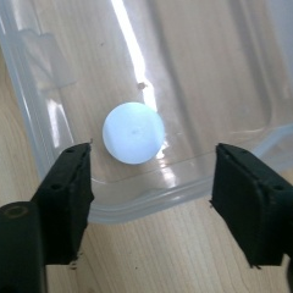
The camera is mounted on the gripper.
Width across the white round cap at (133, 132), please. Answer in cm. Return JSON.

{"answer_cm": 3.9}

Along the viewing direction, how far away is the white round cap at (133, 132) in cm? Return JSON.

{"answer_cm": 16.9}

